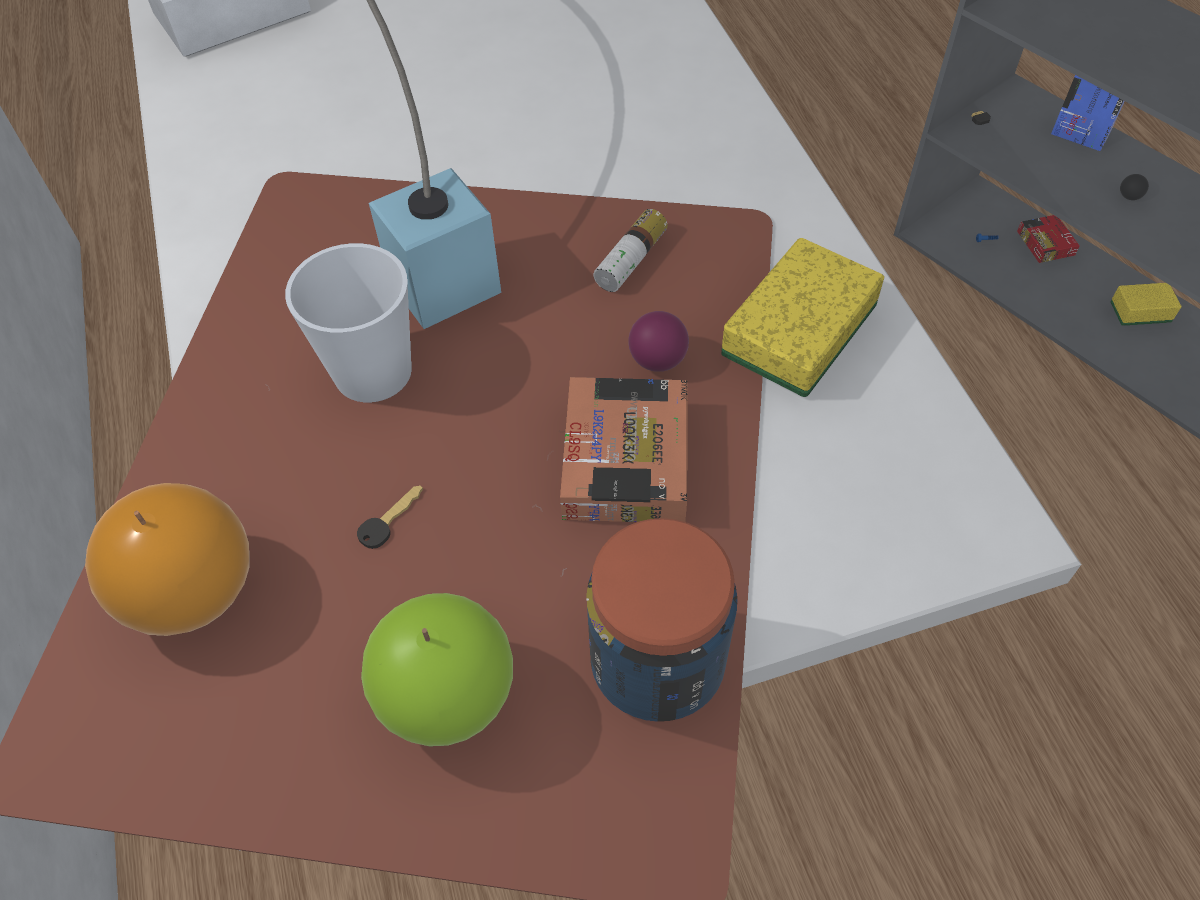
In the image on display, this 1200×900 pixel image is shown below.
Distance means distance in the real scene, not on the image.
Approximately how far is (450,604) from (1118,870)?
1134 mm

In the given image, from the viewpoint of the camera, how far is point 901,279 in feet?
6.140

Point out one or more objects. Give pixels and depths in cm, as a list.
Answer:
- jar (660, 618): 49.4 cm
- cup (352, 301): 69.1 cm

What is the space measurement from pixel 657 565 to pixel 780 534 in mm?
148

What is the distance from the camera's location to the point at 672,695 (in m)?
0.532

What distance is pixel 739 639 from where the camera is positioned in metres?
0.593

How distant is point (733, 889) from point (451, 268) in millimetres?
927

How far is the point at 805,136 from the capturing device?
209.7 centimetres

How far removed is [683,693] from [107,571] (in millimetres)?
305

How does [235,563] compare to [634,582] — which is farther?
[235,563]

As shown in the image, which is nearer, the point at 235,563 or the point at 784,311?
the point at 235,563

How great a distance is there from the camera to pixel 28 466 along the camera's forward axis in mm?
1403

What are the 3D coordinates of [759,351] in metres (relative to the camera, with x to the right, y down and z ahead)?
(0.103, -0.064, 0.683)

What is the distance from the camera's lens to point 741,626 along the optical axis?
0.598m

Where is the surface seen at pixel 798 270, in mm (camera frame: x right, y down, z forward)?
(135, -122, 714)

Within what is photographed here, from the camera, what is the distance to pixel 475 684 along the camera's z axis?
0.518m

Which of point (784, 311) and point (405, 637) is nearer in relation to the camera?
point (405, 637)

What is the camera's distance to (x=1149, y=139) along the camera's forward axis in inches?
81.59
